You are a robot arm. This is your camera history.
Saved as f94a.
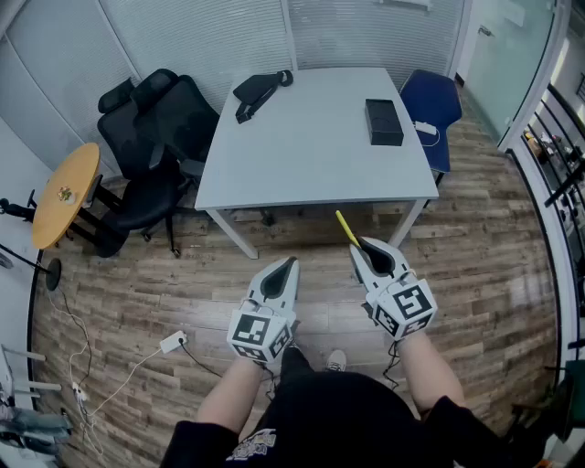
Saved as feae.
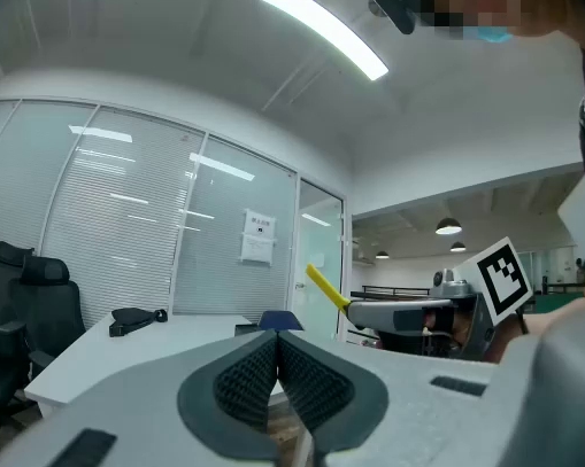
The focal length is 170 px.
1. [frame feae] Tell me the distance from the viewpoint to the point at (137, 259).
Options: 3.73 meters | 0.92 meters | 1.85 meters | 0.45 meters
0.92 meters
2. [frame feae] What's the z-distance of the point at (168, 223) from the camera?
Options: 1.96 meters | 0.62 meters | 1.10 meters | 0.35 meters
1.10 meters
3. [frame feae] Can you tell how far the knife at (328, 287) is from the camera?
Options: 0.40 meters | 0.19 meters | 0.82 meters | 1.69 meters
0.19 meters
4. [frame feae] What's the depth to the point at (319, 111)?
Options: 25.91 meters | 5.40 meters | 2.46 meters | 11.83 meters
2.46 meters
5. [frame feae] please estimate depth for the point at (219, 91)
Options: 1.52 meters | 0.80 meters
1.52 meters
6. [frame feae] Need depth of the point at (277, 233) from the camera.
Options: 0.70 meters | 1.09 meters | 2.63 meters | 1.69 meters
1.69 meters
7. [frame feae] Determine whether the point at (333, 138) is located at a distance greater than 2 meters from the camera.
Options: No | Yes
Yes
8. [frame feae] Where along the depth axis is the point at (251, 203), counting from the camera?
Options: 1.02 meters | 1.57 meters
1.57 meters
